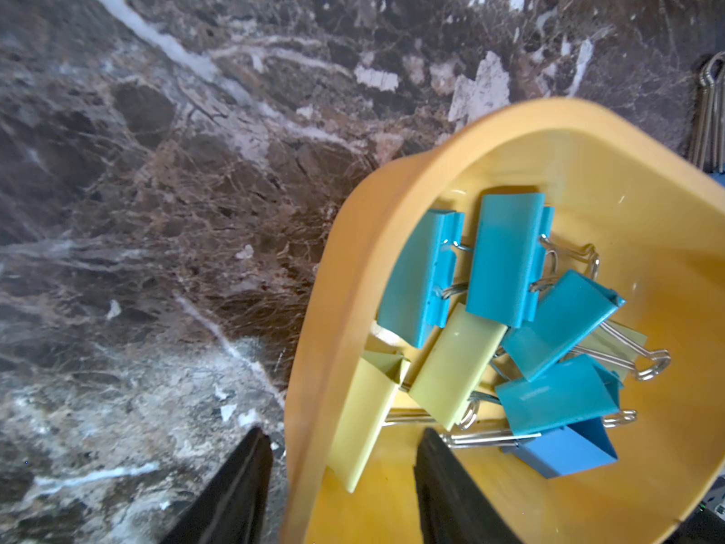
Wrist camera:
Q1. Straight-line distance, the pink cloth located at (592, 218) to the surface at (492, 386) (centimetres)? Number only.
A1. not in the image

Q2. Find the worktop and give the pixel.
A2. (105, 236)

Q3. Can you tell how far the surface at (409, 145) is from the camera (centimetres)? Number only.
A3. 12.7

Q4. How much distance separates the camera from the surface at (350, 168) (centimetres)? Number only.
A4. 12.0

